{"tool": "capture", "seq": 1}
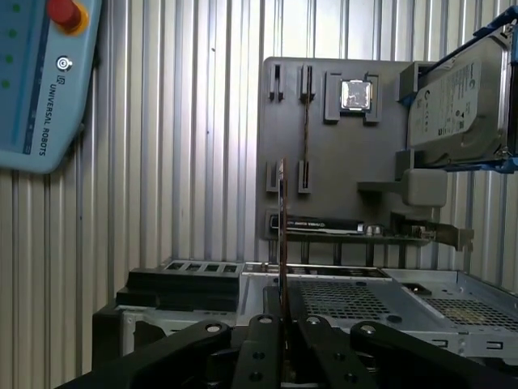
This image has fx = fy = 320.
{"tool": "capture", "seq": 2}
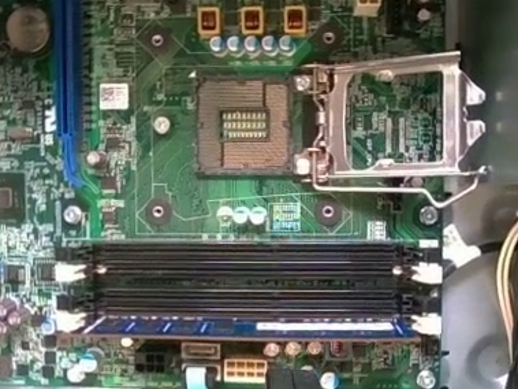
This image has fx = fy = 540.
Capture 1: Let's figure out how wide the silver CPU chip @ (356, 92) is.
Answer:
3.3 centimeters
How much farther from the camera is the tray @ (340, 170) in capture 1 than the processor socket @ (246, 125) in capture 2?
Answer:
14.0 centimeters
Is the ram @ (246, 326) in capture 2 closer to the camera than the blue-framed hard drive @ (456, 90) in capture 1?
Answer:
yes
